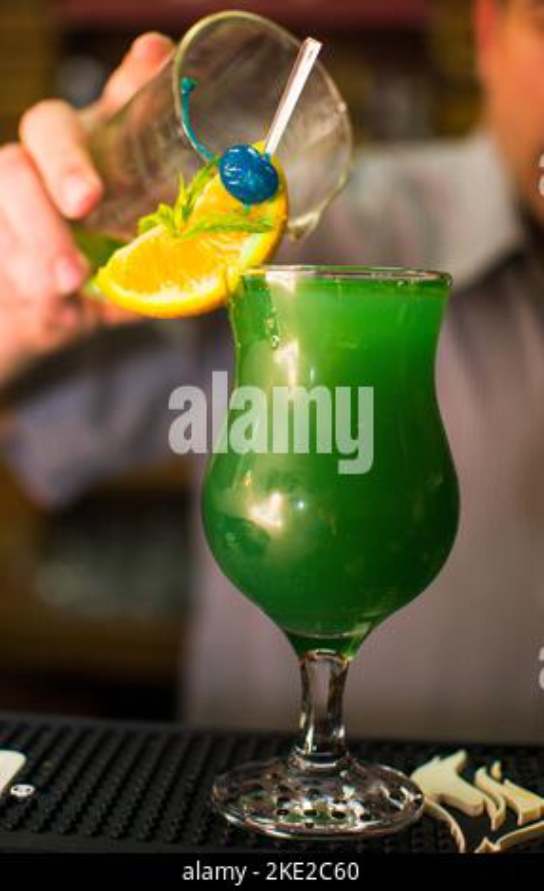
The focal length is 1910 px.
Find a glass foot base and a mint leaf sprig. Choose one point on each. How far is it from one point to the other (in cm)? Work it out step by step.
Glass foot base: pixel (317, 799), depth ≈ 64.1 cm
Mint leaf sprig: pixel (207, 222), depth ≈ 63.4 cm
Difference in the image plane ≈ 19.6 cm
Depth difference = 64.1 − 63.4 = 0.7 cm
Total distance = √(difference in the image plane² + depth difference²) = √(19.6² + 0.7²) = 19.6 cm
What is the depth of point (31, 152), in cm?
76.3
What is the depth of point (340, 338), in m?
0.651
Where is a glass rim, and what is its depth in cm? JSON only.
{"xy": [347, 273], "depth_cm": 64.1}
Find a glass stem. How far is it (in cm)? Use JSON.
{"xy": [321, 711], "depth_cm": 65.8}
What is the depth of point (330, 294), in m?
0.645
